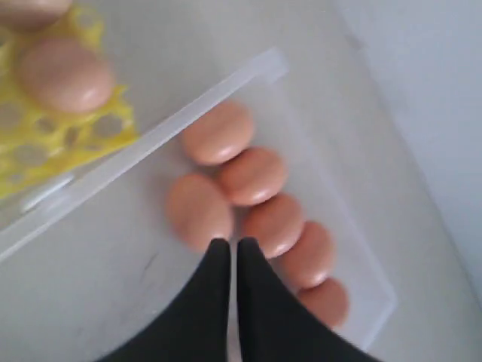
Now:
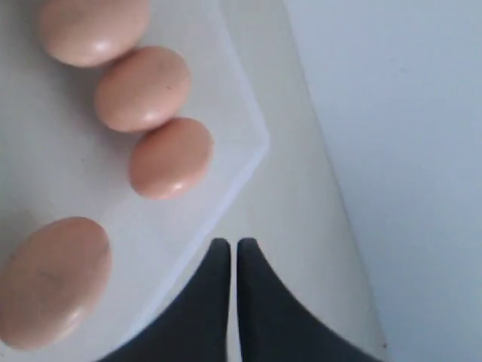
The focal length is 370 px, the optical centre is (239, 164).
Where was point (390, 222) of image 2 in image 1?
out of view
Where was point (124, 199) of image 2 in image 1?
hidden
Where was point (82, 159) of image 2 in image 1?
hidden
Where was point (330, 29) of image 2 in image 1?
[447, 145]
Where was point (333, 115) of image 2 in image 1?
[451, 208]
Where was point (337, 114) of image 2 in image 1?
[455, 207]
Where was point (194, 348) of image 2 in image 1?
on the gripper
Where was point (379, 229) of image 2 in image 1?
out of view
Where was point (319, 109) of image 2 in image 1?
[438, 201]
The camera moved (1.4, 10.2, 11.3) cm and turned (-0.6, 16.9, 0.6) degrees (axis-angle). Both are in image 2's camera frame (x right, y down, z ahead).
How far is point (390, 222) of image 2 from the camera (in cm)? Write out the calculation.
Same point in image 1: out of view, so can't triangulate
Estimated depth ≈ 47.9 cm
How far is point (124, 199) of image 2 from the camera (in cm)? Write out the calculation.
Same point in image 1: hidden, so can't triangulate
Estimated depth ≈ 21.8 cm
